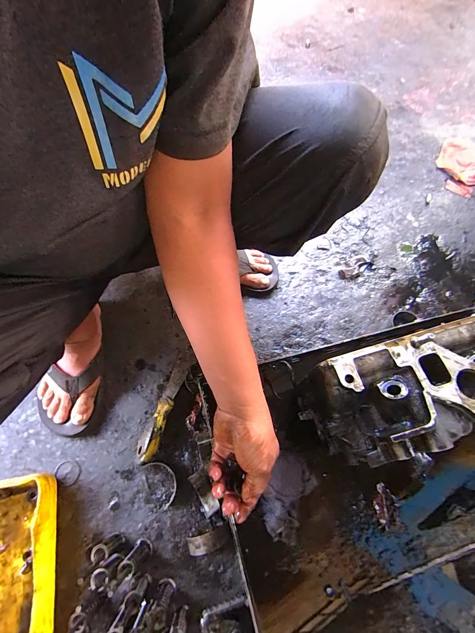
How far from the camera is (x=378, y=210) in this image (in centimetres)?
70.8

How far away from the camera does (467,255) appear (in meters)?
0.650

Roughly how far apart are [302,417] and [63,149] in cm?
44.8

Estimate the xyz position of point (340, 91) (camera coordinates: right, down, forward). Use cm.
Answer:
(8.7, -19.2, 23.5)

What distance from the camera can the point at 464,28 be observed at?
103.2cm

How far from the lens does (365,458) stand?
0.989 feet

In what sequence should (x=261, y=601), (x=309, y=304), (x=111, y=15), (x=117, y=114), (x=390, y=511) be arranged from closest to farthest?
1. (x=111, y=15)
2. (x=117, y=114)
3. (x=261, y=601)
4. (x=390, y=511)
5. (x=309, y=304)

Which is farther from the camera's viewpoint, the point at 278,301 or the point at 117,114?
the point at 278,301

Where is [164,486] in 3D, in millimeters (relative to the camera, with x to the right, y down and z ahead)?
(-121, 281, 457)

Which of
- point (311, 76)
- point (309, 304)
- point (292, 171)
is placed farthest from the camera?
point (311, 76)

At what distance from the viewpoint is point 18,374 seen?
244 millimetres

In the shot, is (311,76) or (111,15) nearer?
(111,15)

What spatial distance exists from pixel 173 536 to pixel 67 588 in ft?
0.523

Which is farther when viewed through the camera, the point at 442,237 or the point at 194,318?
the point at 442,237

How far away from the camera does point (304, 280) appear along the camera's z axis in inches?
24.19

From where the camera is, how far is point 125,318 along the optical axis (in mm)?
567

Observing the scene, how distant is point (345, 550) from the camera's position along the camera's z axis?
0.422 m

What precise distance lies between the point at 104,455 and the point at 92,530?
4.13 inches

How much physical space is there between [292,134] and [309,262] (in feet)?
1.338

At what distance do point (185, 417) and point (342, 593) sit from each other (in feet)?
1.122

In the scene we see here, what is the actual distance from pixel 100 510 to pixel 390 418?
45.5 centimetres

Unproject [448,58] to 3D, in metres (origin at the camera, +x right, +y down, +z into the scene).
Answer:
(0.710, -0.869, 0.930)

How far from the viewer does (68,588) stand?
1.319 ft
